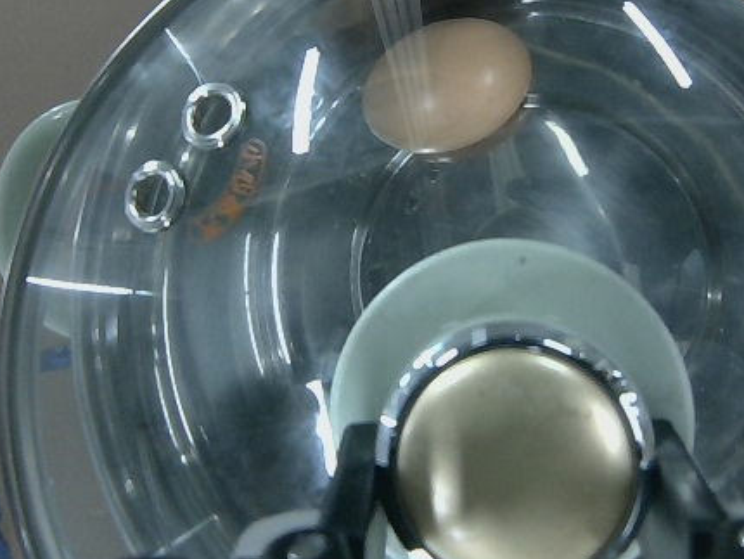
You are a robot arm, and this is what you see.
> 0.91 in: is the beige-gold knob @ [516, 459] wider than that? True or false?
True
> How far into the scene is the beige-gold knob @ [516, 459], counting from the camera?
Looks like 5.4 in.
